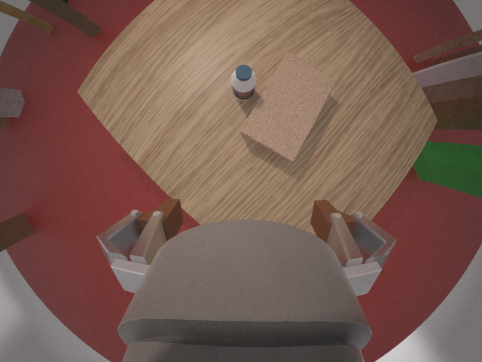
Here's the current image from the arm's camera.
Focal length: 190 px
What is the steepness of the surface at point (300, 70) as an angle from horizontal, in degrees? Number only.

0

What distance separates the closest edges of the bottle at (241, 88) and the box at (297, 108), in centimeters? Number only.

2.0

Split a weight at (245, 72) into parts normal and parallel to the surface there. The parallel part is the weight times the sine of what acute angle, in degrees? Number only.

0

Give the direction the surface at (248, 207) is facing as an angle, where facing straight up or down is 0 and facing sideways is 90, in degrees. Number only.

0

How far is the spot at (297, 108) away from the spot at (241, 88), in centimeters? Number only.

13.2

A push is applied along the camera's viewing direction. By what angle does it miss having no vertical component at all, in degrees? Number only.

79

